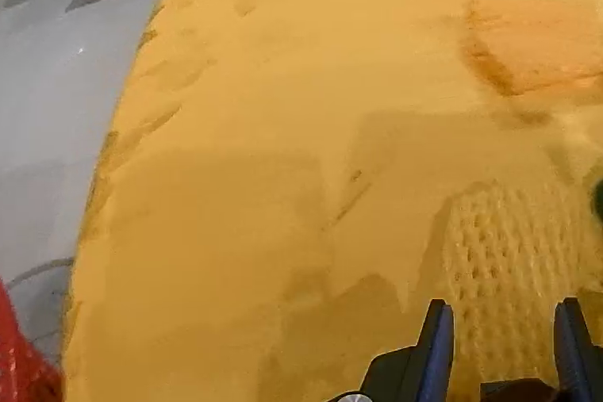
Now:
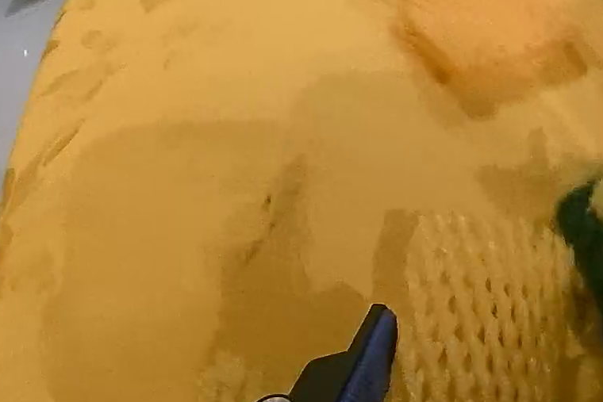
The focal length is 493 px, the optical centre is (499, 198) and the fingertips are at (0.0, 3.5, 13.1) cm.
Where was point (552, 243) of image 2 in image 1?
[585, 225]
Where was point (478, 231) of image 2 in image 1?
[528, 206]
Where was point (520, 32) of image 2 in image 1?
[569, 59]
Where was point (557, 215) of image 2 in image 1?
[591, 203]
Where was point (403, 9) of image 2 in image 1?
[472, 34]
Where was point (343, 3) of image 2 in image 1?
[417, 25]
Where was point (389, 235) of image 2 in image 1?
[450, 217]
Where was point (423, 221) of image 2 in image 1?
[480, 204]
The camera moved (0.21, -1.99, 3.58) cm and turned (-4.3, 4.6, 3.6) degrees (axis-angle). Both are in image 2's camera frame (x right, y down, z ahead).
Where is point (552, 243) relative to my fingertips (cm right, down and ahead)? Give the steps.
Match in image 1: (585, 225)
Lens distortion: small
With the camera's turn undone = (585, 225) rotated by (4.3, -4.6, -3.6) degrees = (545, 184)
Shift in y = 184 - 243 = -59 px
Pixels from centre = 184 - 198 = -14 px
Depth = (focal length * move down - pixels from centre * move ahead) / shift = (493 * (-1.99) - (-14) * 3.58) / (-59) = (-981.07 - (-50.12)) / (-59) = -930.95 / (-59) = 15.8 cm
Right of the camera = (x - centre x) * depth / focal length = (552 - 499) * 15.8 / 493 = 1.7 cm
Down from the camera = (y - centre y) * depth / focal length = (243 - 198) * 15.8 / 493 = 1.4 cm
From the fingertips = (right, down, depth) - fingertips = (1.7, 1.4, 15.8) - (0.0, 3.5, 13.1) = (1.7, -2.1, 2.7) cm
Would the fingertips close on that exact spot? no
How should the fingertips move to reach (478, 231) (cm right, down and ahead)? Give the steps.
Match in image 1: (528, 206)
Lens distortion: small
With the camera's turn undone = (528, 206) rotated by (4.3, -4.6, -3.6) degrees = (488, 168)
Shift in y = 168 - 231 = -63 px
Pixels from centre = 168 - 198 = -30 px
Depth = (focal length * move down - pixels from centre * move ahead) / shift = (493 * (-1.99) - (-30) * 3.58) / (-63) = (-981.07 - (-107.4)) / (-63) = -873.67 / (-63) = 13.9 cm
Right of the camera = (x - centre x) * depth / focal length = (478 - 499) * 13.9 / 493 = -0.6 cm
Down from the camera = (y - centre y) * depth / focal length = (231 - 198) * 13.9 / 493 = 0.9 cm
From the fingertips = (right, down, depth) - fingertips = (-0.6, 0.9, 13.9) - (0.0, 3.5, 13.1) = (-0.6, -2.6, 0.8) cm
Would the fingertips close on that exact spot? no
